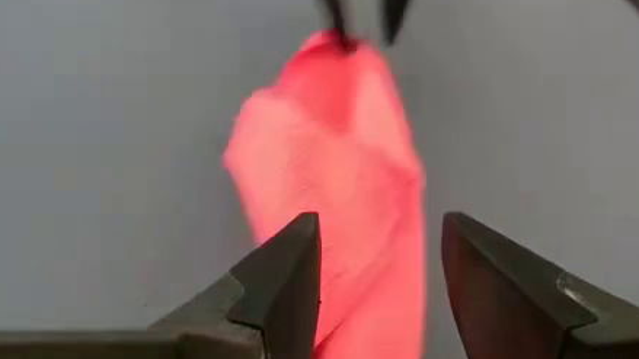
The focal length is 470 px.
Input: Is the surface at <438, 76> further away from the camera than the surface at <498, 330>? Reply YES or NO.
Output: YES
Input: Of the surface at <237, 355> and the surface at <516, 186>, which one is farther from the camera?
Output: surface at <516, 186>
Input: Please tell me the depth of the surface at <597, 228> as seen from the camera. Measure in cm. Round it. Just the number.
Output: 24
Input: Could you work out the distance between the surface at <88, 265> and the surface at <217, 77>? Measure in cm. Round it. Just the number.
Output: 12
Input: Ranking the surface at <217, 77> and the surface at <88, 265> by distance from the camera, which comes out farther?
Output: surface at <217, 77>
